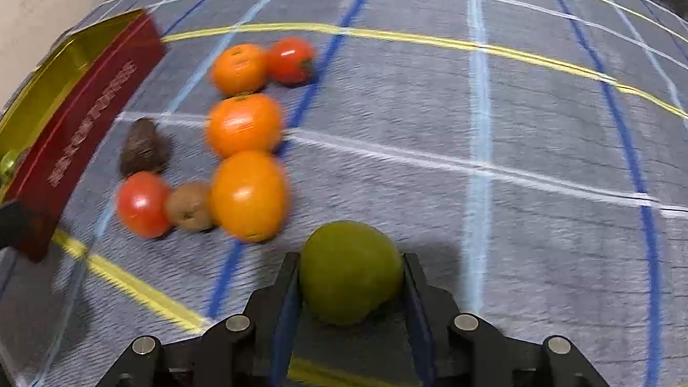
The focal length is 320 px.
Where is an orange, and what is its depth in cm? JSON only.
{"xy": [249, 189], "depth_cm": 12.5}
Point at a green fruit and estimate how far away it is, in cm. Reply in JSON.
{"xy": [351, 264], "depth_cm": 9.9}
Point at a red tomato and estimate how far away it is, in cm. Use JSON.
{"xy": [143, 195], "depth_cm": 13.3}
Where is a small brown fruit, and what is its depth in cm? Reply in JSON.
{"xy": [186, 207], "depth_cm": 13.2}
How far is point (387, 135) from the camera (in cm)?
16.9
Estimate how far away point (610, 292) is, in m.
0.107
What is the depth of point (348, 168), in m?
0.160
